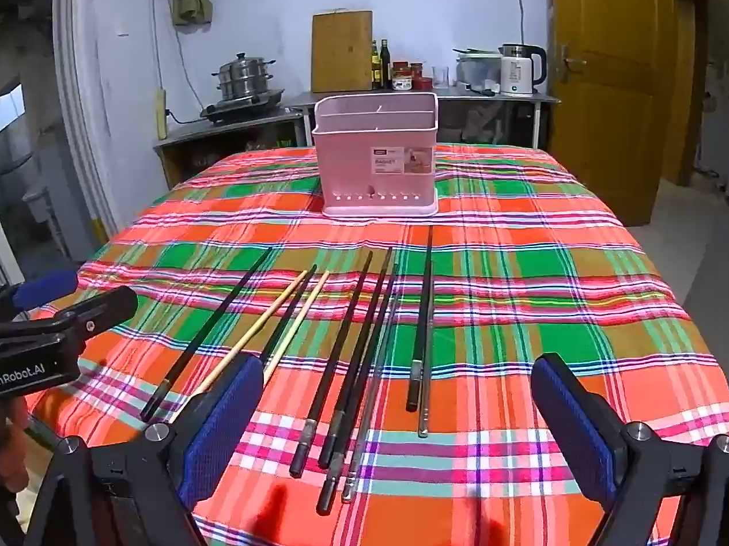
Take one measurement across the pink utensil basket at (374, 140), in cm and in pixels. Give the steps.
Actual span ~ 14.1 cm
Edges: (317, 154), (435, 154)
Span in pixels = 435 - 317 = 118 px
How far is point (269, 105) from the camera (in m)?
1.417
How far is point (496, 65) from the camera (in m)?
1.450
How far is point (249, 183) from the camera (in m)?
0.563
